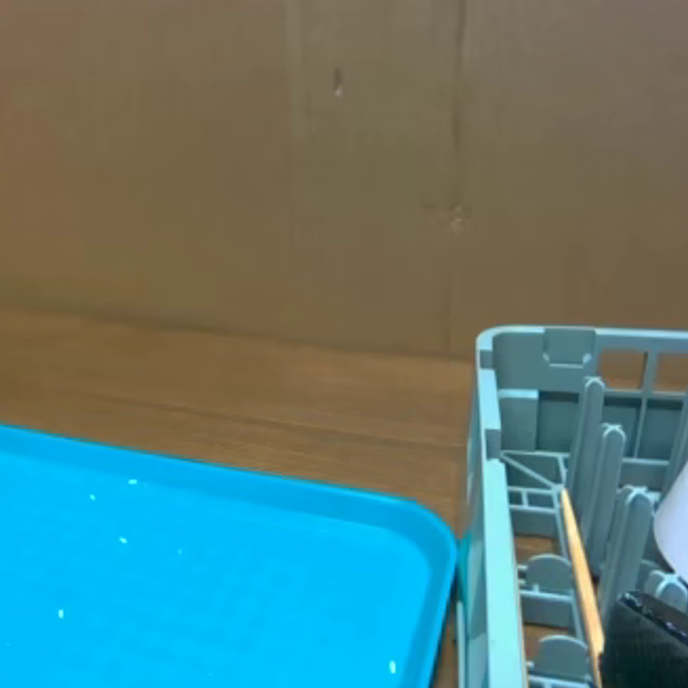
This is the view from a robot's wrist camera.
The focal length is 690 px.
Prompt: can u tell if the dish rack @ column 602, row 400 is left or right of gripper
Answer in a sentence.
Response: The lateral correction needed for the dish rack @ column 602, row 400 is to the right.

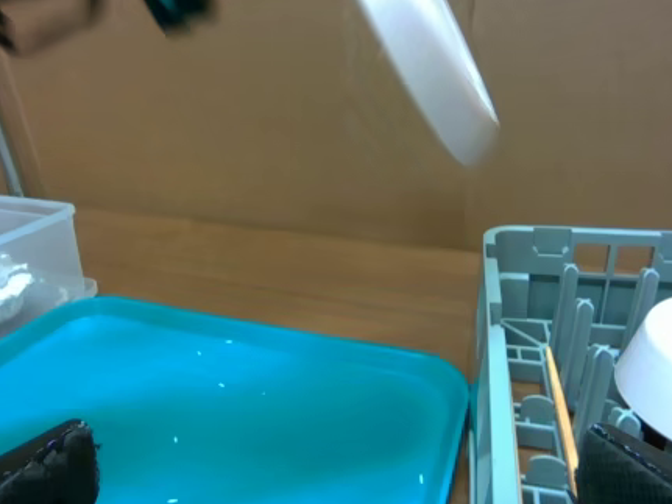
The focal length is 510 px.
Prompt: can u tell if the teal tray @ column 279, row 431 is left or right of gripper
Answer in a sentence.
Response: The lateral correction needed for the teal tray @ column 279, row 431 is to the left.

